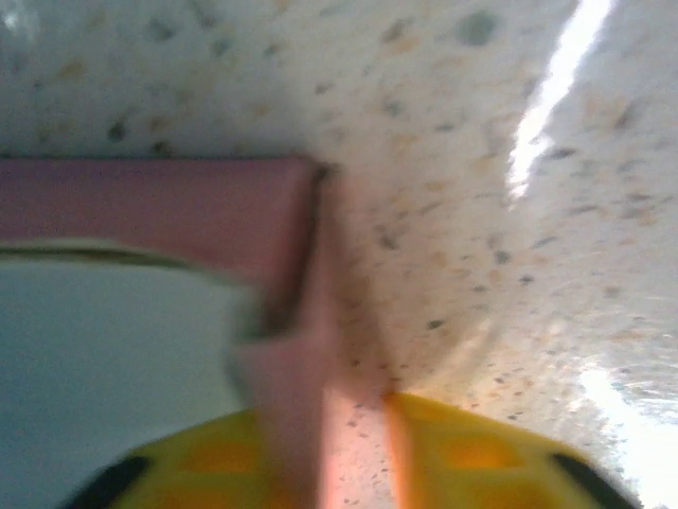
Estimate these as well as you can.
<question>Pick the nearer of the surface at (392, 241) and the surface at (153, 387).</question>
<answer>The surface at (392, 241)</answer>
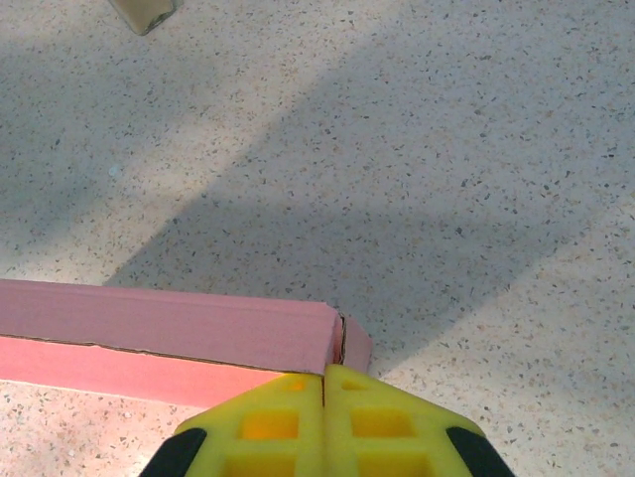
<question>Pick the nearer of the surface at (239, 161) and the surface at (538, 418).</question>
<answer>The surface at (538, 418)</answer>
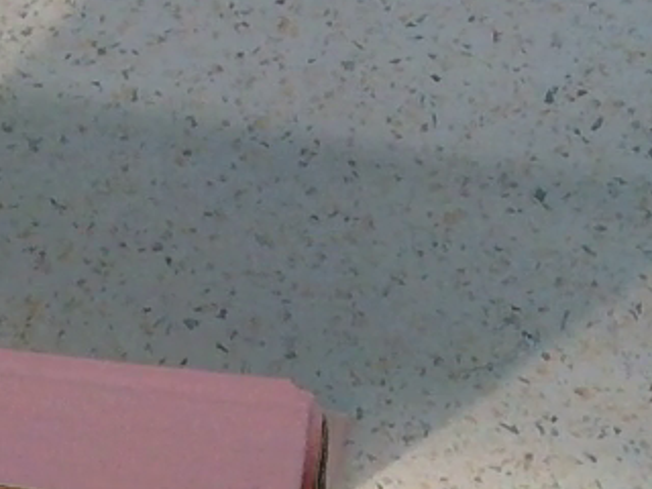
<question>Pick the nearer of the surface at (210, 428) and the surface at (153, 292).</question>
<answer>The surface at (210, 428)</answer>
